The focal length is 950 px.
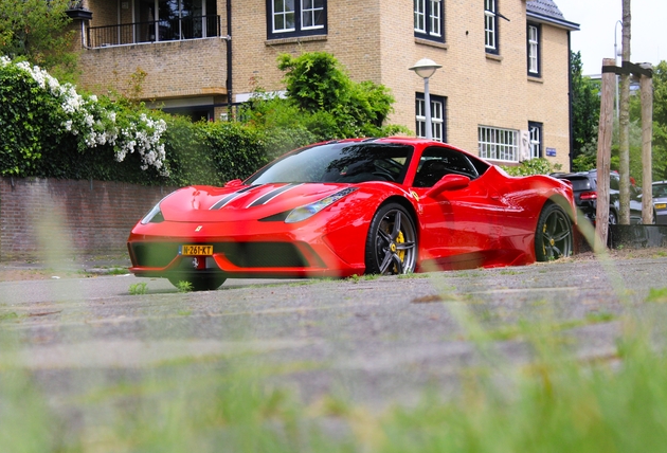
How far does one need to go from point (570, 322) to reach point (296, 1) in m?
23.8

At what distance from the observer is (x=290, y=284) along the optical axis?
6.53 m

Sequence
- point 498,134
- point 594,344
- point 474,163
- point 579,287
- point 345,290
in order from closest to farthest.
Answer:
point 594,344 → point 579,287 → point 345,290 → point 474,163 → point 498,134

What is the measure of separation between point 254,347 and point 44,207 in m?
13.9

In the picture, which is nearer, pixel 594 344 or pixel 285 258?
pixel 594 344

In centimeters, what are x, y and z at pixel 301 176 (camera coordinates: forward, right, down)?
(827, -28, -44)

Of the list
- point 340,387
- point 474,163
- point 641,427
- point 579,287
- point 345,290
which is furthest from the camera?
point 474,163

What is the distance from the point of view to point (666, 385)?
5.40 feet

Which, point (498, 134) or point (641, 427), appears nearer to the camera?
point (641, 427)

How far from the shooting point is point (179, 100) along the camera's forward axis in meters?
27.1

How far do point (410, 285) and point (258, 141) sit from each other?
13.5 m

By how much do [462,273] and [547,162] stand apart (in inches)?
1042

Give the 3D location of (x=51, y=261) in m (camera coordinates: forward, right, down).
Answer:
(3.73, -1.10, 0.14)

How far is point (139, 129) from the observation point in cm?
1655

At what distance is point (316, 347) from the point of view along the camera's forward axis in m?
2.34

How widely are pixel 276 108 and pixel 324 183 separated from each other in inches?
511

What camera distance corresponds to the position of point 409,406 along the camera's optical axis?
161cm

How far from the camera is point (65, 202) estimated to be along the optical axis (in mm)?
15891

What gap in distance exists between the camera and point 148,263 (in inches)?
298

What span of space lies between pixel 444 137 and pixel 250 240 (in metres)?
21.4

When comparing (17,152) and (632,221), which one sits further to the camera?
(632,221)

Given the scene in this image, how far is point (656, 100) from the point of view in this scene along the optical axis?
199ft

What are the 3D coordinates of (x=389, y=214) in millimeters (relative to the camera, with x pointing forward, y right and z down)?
(7527, 439, -96)
